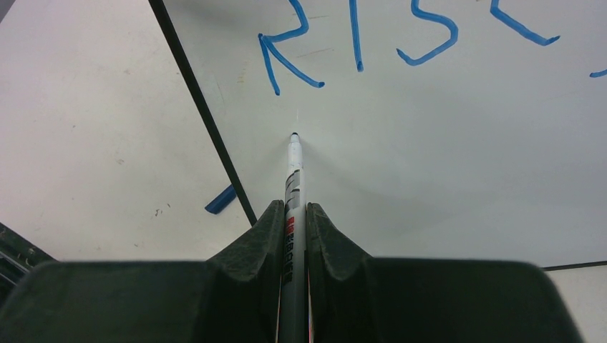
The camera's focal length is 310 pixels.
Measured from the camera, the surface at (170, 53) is 15.7 inches away.
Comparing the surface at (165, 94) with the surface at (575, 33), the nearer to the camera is the surface at (575, 33).
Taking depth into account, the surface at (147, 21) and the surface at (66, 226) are 11.2 inches apart.
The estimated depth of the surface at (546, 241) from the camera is 10.0 inches.
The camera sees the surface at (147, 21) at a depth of 16.2 inches.
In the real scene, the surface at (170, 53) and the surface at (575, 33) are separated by 15.8 inches, point to point.
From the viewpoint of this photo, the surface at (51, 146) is 15.6 inches away.
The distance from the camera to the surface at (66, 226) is 14.7 inches.
